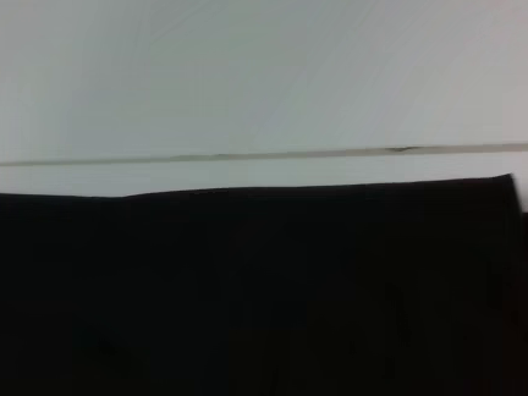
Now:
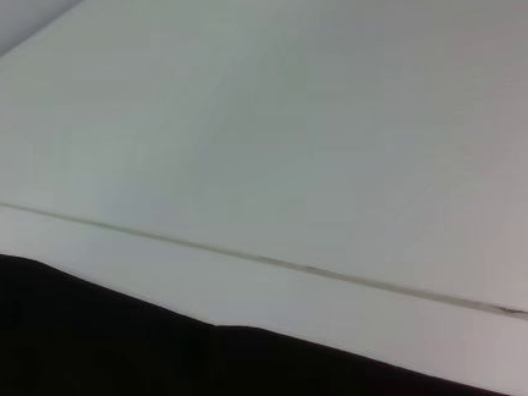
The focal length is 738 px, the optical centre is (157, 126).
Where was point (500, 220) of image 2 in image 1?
[386, 69]
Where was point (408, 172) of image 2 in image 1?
[302, 45]
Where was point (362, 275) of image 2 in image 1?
[268, 150]
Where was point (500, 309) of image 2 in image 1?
[392, 150]
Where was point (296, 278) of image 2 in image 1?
[210, 167]
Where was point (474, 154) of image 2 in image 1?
[359, 13]
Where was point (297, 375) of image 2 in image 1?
[218, 254]
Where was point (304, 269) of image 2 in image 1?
[217, 157]
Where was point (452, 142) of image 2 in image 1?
[339, 6]
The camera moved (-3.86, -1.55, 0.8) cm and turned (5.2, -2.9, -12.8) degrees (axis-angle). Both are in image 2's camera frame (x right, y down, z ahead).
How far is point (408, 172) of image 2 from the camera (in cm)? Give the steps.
Match in image 1: (302, 45)
Lens distortion: small
Corrected for the turn = (302, 45) rotated by (-5.2, 2.9, 12.8) degrees = (347, 150)
Parallax in x = 347 - 408 = -61 px
Pixels from centre = 347 - 157 = 190 px
Depth = (focal length * move right - pixels from centre * move ahead) / parallax = (738 * (-3.86) - 190 * 0.8) / (-61) = (-2848.68 - 152) / (-61) = -3000.68 / (-61) = 49.2 cm
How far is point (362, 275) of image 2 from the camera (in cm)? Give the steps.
Match in image 1: (268, 150)
Lens distortion: small
Corrected for the turn = (268, 150) rotated by (-5.2, 2.9, 12.8) degrees = (292, 246)
Parallax in x = 292 - 362 = -70 px
Pixels from centre = 292 - 157 = 135 px
Depth = (focal length * move right - pixels from centre * move ahead) / parallax = (738 * (-3.86) - 135 * 0.8) / (-70) = (-2848.68 - 108) / (-70) = -2956.68 / (-70) = 42.2 cm
